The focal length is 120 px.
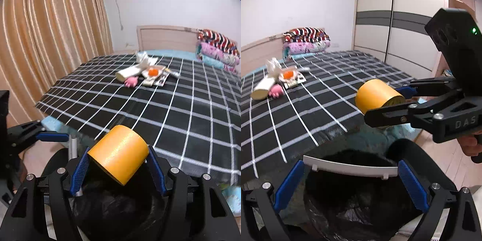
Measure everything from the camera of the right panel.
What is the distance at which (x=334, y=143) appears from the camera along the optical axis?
160mm

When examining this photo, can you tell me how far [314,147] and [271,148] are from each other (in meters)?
0.064

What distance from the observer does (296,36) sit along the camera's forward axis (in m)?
1.123

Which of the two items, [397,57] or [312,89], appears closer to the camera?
[312,89]

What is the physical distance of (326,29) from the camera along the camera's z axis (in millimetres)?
1665

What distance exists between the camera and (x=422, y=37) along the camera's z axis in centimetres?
121.6

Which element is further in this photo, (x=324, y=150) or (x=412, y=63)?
(x=412, y=63)

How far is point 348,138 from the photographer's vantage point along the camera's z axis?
6.70 inches

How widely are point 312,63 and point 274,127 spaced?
1.100 feet

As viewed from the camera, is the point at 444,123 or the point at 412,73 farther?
the point at 412,73

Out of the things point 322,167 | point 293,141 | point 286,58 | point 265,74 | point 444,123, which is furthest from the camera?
point 286,58

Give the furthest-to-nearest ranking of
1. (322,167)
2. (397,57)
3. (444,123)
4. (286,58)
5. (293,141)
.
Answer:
(397,57), (286,58), (293,141), (322,167), (444,123)

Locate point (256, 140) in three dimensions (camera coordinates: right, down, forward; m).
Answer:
(-0.158, 0.029, 0.133)

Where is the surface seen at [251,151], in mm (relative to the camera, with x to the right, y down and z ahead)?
(-157, 43, 118)

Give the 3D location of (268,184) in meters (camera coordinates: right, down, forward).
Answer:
(-0.064, 0.045, 0.058)

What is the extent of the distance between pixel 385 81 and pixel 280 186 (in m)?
0.335

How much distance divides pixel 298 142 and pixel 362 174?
0.096m

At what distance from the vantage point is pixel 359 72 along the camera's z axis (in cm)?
35.6

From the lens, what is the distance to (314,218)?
15.6cm

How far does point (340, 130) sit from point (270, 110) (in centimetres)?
14.9

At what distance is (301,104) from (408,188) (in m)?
0.216

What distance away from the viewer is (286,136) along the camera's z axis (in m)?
0.150

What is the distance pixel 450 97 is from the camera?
3.96 inches
